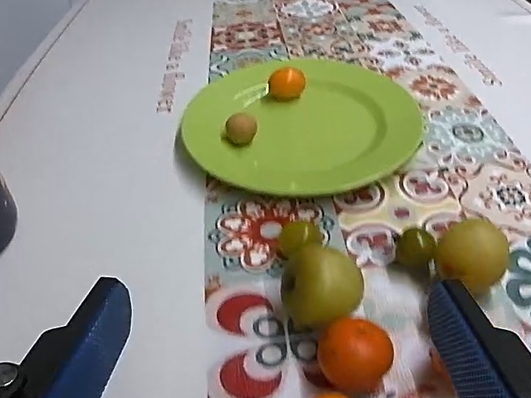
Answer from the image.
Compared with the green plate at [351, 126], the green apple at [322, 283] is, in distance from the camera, closer.
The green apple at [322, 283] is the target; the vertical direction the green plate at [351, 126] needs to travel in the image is down.
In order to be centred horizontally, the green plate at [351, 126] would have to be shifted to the left.
